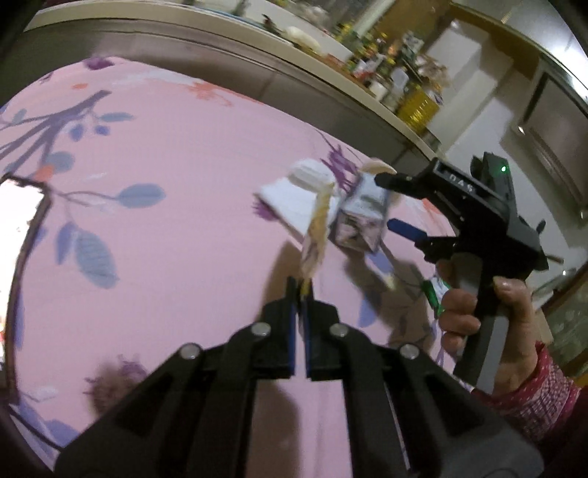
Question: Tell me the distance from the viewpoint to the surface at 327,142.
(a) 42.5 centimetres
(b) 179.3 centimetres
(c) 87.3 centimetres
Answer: a

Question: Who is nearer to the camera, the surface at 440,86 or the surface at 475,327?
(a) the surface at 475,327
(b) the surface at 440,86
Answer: a

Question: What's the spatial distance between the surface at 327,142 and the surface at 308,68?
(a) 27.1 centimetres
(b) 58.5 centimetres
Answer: a

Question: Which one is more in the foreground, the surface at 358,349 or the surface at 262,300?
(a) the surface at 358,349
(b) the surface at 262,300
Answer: a

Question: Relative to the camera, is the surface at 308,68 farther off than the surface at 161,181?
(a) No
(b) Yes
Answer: b

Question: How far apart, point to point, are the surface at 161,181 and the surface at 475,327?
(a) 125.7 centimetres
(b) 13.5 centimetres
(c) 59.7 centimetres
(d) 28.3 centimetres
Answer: d

